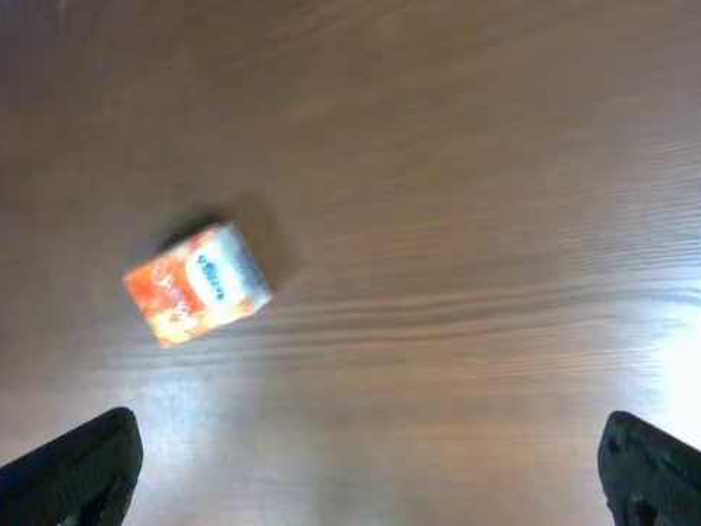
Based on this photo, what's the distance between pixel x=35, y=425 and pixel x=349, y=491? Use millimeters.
300 millimeters
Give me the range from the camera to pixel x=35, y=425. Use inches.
17.2 inches
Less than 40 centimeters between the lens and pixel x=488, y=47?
yep
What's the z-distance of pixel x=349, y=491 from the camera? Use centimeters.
34.5 centimeters
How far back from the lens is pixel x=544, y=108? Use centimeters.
21.5 centimeters
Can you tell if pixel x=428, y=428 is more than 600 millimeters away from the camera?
nope
